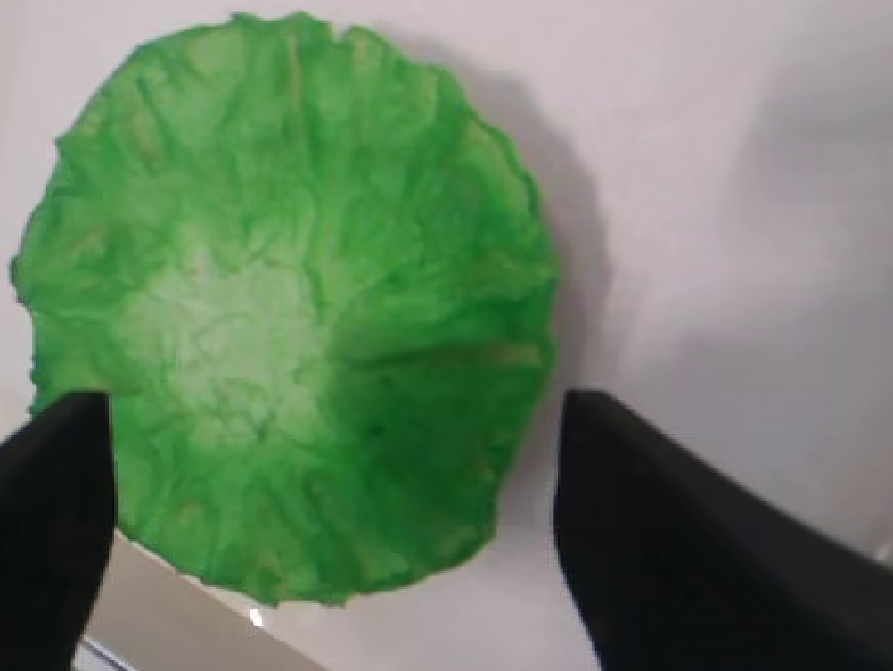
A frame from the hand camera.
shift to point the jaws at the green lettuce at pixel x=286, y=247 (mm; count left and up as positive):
9, 9
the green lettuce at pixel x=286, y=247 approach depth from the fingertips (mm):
56
